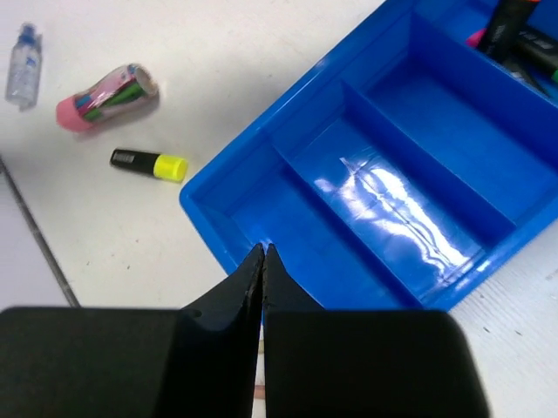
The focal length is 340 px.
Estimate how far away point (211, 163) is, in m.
0.28
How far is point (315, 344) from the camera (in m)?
0.03
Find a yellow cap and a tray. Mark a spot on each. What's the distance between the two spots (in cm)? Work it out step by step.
Yellow cap: pixel (169, 167), depth ≈ 38.1 cm
Tray: pixel (398, 174), depth ≈ 31.8 cm
Gap across the image ≈ 23.4 cm
Depth gap = 38.1 − 31.8 = 6.3 cm
Total distance = √(gap across the image² + depth gap²) = √(23.4² + 6.3²) = 24.2 cm
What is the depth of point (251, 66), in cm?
40.0
